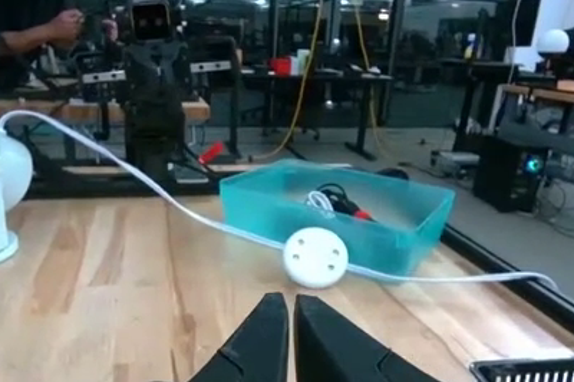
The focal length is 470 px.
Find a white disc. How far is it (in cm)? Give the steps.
Position in the image: (316, 257)
Endpoints: (284, 257), (347, 257)
Size in the image = 347 - 284 = 63 px
Actual size: about 6.6 cm
Distance from the camera = focal length * actual size / size in the image = 470 * 6.6 / 63 = 49.2 cm
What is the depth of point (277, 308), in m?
0.097
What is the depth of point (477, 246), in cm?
55.7
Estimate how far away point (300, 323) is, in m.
0.092
